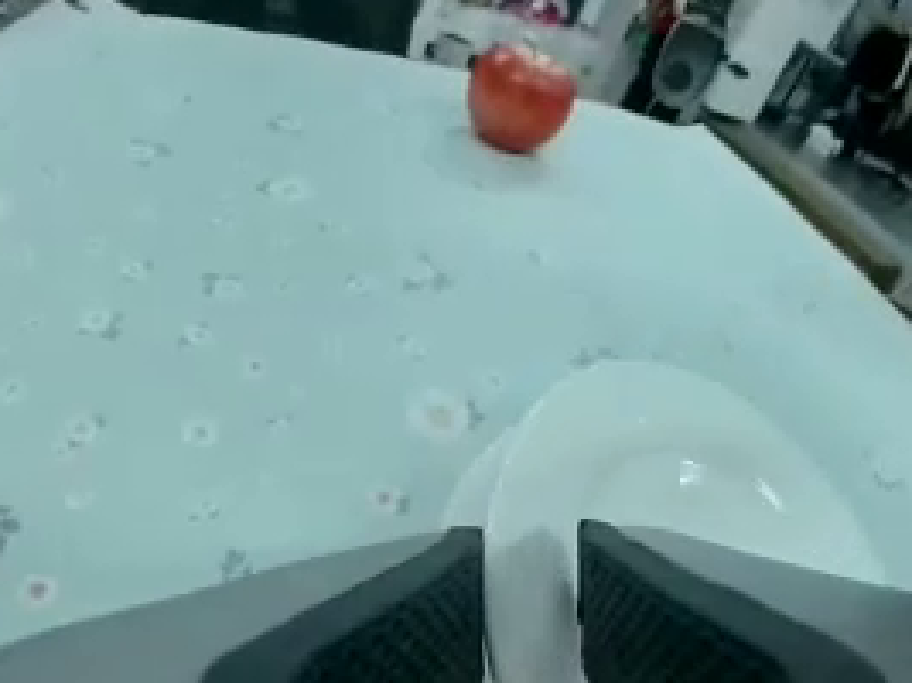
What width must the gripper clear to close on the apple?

7.9 cm

